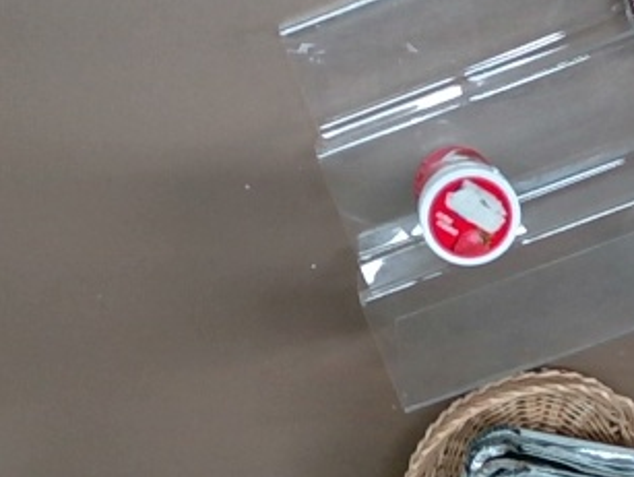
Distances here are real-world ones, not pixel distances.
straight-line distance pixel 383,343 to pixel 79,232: 0.24 meters
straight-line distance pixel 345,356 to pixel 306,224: 0.11 meters
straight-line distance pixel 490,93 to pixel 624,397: 0.25 meters
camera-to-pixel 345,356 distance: 0.63 meters
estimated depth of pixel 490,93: 0.56 meters
